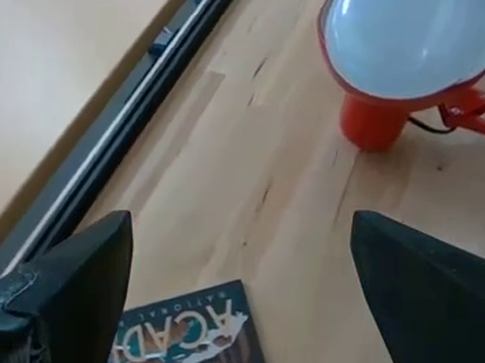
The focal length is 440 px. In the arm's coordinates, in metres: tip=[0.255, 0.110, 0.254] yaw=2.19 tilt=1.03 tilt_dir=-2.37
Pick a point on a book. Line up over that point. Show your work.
Book: pixel (183, 343)
Where the gripper would land: below the picture
Offset right in the picture ≈ -0.096 m
Offset up in the picture ≈ 0.045 m
Picture right, in the arm's axes = (cos(yaw), sin(yaw)) = (cos(2.19), sin(2.19)) = (-0.580, 0.814)
Picture up, in the arm's axes = (-sin(yaw), cos(yaw)) = (-0.814, -0.580)
Move = offset right * picture right + offset up * picture up = -0.096 * (-0.580, 0.814) + 0.045 * (-0.814, -0.580) = (0.019, -0.104) m
Goal = tip + move = (0.255, 0.110) + (0.019, -0.104) = (0.274, 0.006) m
Distance to move = sqrt(0.019^2 + (-0.104)^2) = 0.106 m
Lined up before moving (within 0.02 m)? 0.106 >= 0.02, so no
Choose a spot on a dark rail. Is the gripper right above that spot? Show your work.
Dark rail: pixel (157, 83)
Where the gripper would land: below the picture
Offset right in the picture ≈ -0.130 m
Offset up in the picture ≈ 0.327 m
Picture right, in the arm's axes = (cos(yaw), sin(yaw)) = (cos(2.19), sin(2.19)) = (-0.580, 0.814)
Picture up, in the arm's axes = (-sin(yaw), cos(yaw)) = (-0.814, -0.580)
Move = offset right * picture right + offset up * picture up = -0.130 * (-0.580, 0.814) + 0.327 * (-0.814, -0.580) = (-0.191, -0.295) m
Goal = tip + move = (0.255, 0.110) + (-0.191, -0.295) = (0.064, -0.185) m
Distance to move = sqrt((-0.191)^2 + (-0.295)^2) = 0.351 m
Lined up (within 0.02 m)? 0.351 >= 0.02, so no
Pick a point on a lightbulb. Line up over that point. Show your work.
Lightbulb: pixel (411, 18)
Where the gripper would land: below the picture
Offset right in the picture ≈ 0.094 m
Offset up in the picture ≈ 0.175 m
Picture right, in the arm's axes = (cos(yaw), sin(yaw)) = (cos(2.19), sin(2.19)) = (-0.580, 0.814)
Picture up, in the arm's axes = (-sin(yaw), cos(yaw)) = (-0.814, -0.580)
Move = offset right * picture right + offset up * picture up = 0.094 * (-0.580, 0.814) + 0.175 * (-0.814, -0.580) = (-0.197, -0.025) m
Goal = tip + move = (0.255, 0.110) + (-0.197, -0.025) = (0.058, 0.085) m
Distance to move = sqrt((-0.197)^2 + (-0.025)^2) = 0.199 m
Lined up before moving (within 0.02 m)? 0.199 >= 0.02, so no
